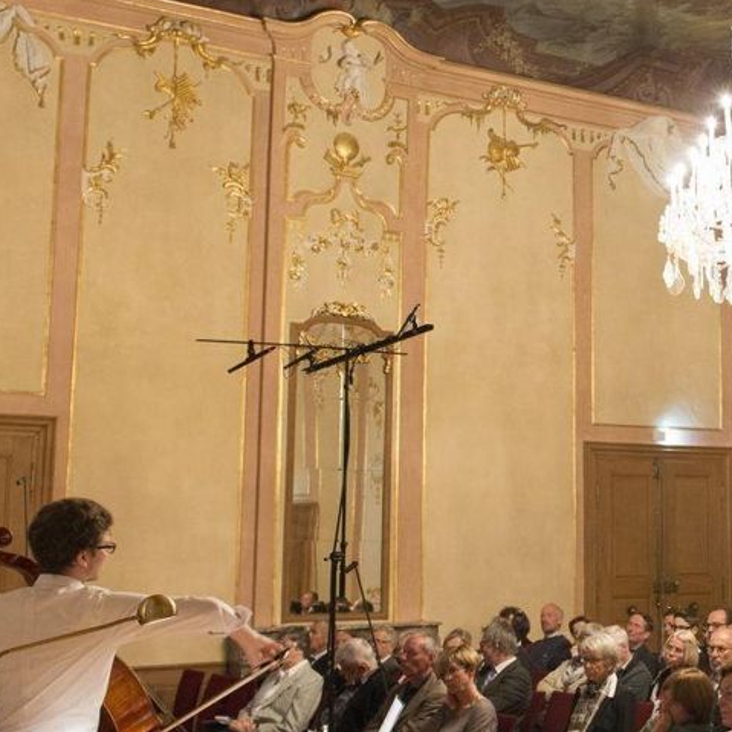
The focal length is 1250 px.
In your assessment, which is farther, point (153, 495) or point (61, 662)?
point (153, 495)

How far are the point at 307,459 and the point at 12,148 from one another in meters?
2.98

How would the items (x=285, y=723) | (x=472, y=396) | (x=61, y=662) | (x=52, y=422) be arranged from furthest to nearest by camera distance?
(x=472, y=396)
(x=52, y=422)
(x=285, y=723)
(x=61, y=662)

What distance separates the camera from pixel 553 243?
10.3 metres

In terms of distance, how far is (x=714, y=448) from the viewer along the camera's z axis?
10.7m

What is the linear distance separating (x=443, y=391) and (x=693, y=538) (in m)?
2.61

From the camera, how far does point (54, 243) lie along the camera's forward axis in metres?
8.49

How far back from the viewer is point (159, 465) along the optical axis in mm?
8626

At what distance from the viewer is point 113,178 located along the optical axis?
873cm

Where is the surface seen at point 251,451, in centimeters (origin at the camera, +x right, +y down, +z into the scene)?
(-82, 61, 892)

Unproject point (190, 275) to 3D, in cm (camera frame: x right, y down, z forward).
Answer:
(-125, -64, 889)

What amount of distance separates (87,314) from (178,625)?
17.1 feet

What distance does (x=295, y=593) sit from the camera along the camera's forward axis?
29.3 feet

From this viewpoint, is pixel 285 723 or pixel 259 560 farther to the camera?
pixel 259 560

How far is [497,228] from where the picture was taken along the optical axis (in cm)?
1010

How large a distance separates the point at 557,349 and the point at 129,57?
159 inches

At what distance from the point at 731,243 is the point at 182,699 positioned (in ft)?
14.2

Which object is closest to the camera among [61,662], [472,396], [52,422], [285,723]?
[61,662]

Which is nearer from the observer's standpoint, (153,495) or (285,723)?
(285,723)

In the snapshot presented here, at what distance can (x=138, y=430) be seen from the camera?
28.2 feet

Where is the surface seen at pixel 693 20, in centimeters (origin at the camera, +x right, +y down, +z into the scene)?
(267, -282, 1036)

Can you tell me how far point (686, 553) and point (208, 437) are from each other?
14.0ft

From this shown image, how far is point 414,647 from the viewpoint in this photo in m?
5.93
